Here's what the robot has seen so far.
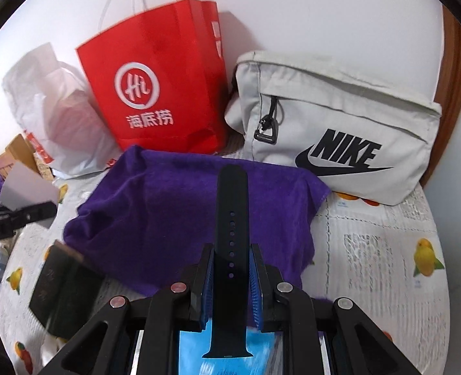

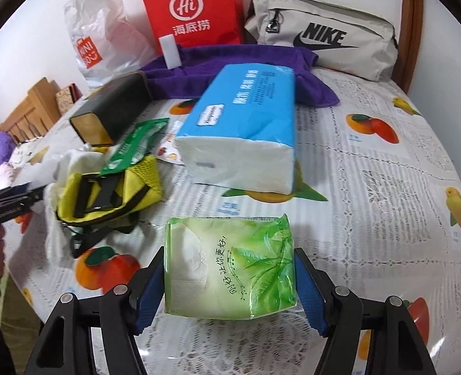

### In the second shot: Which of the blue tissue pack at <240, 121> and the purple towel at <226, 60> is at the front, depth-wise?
blue tissue pack

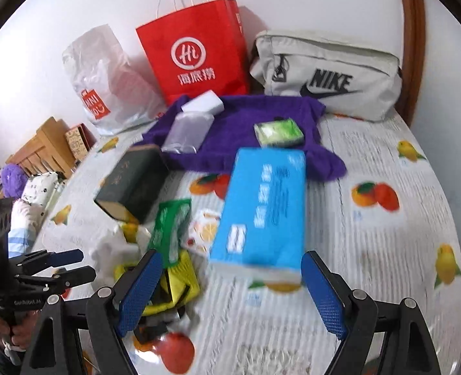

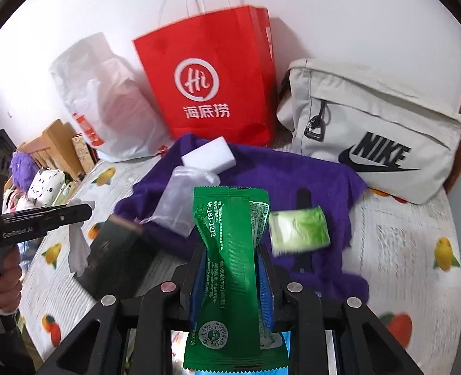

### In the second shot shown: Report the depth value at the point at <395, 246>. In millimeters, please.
117

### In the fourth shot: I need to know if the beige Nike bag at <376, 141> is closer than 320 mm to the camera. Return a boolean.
True

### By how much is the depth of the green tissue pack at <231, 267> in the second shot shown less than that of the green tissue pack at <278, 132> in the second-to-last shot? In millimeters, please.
222

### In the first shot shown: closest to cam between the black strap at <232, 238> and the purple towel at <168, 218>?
black strap

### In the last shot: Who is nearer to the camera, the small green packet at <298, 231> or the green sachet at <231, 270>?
green sachet

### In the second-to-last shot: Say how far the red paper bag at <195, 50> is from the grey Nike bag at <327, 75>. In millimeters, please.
294

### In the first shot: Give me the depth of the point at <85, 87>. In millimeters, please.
360

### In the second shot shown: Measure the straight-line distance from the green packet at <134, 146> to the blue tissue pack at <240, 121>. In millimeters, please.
128

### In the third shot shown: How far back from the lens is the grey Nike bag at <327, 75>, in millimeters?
322

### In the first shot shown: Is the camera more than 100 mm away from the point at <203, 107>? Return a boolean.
True

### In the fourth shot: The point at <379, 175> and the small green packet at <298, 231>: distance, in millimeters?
167

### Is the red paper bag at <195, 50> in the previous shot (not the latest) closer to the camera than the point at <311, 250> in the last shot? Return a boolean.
False

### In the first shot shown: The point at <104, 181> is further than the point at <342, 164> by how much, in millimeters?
74

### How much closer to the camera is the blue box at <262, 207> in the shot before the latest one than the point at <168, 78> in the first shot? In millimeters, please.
57

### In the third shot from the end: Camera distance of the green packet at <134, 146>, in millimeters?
196

